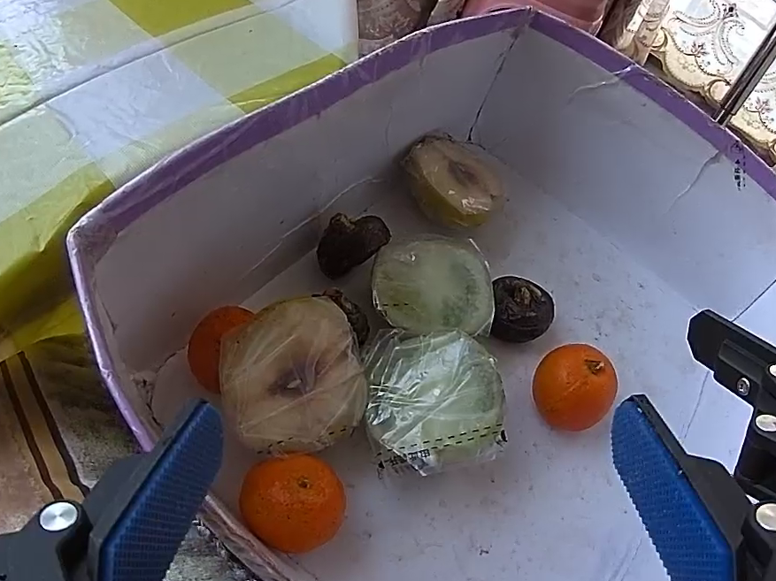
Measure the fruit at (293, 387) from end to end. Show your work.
Physical span: about 6.0 cm
Edge pixels: (285, 300), (299, 451)
Apparent span = sqrt((299 - 285)^2 + (451 - 300)^2) = 152 px
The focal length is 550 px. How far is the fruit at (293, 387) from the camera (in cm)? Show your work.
Depth = focal length * physical span / apparent span = 550 * 6.0 / 152 = 21.7 cm
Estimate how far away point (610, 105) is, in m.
0.33
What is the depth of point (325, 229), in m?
0.29
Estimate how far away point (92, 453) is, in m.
0.14
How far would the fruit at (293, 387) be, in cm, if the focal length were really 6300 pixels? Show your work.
Depth = focal length * physical span / apparent span = 6300 * 6.0 / 152 = 248.7 cm
